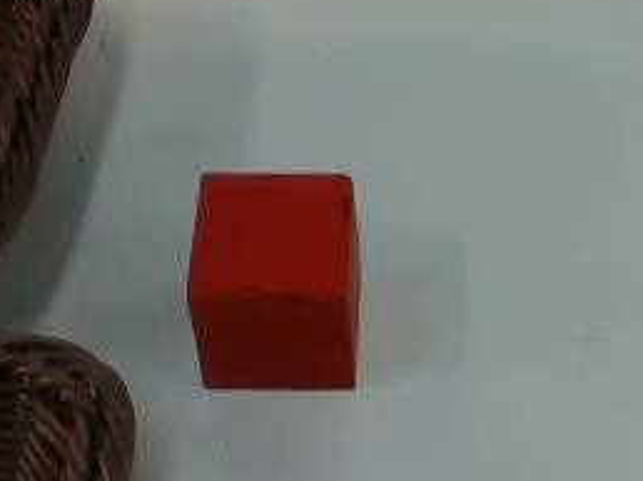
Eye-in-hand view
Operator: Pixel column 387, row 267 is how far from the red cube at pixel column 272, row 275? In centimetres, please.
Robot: approx. 7.5 cm
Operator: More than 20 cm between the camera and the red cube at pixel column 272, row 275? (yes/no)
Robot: yes
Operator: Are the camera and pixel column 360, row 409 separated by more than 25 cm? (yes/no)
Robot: yes
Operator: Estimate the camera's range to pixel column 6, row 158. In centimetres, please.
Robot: approx. 46.5 cm
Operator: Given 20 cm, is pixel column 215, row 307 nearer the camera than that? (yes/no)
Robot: no
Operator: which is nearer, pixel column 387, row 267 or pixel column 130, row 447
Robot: pixel column 130, row 447
